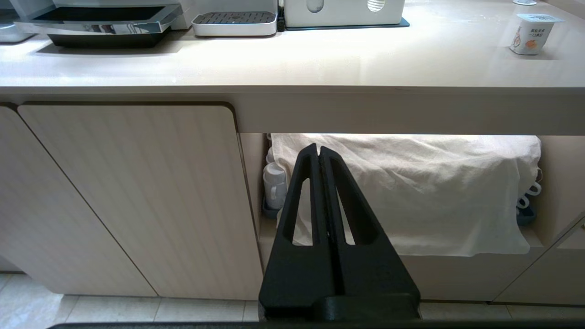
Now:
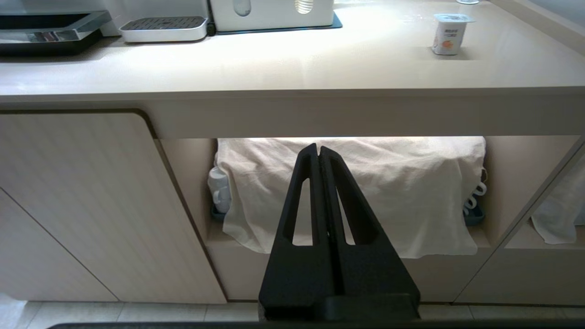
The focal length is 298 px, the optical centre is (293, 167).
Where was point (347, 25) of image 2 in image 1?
[414, 24]
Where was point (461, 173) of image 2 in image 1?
[519, 173]
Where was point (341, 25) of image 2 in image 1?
[408, 24]
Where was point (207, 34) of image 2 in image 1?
[277, 29]
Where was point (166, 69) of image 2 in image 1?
[250, 63]
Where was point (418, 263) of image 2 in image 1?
[468, 262]
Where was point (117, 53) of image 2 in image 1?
[191, 46]
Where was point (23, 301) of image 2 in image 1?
[60, 295]
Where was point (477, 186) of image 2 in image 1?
[531, 186]
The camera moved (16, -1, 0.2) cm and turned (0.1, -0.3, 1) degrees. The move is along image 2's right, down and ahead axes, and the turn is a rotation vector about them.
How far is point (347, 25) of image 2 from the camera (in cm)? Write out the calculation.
Same point in image 1: (414, 24)
Lens distortion: small
Without the rotation = (414, 24) rotated by (-0.1, 0.3, -1) degrees = (413, 22)
Shift in x = 413 − 347 = 66 px
Pixels from centre = 413 − 293 = 120 px
Depth = (focal length × move right − pixels from centre × move ahead) ÷ shift = (298 × 16 − 120 × 0.2) ÷ 66 = (4768 − 24) ÷ 66 = 4744 ÷ 66 = 71.9 cm
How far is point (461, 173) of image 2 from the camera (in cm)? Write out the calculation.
Same point in image 1: (519, 173)
Lens distortion: small
Without the rotation = (519, 173) rotated by (-0.1, 0.3, -1) degrees = (522, 170)
Shift in x = 522 − 461 = 61 px
Pixels from centre = 522 − 293 = 229 px
Depth = (focal length × move right − pixels from centre × move ahead) ÷ shift = (298 × 16 − 229 × 0.2) ÷ 61 = (4768 − 45.8) ÷ 61 = 4722.2 ÷ 61 = 77.4 cm
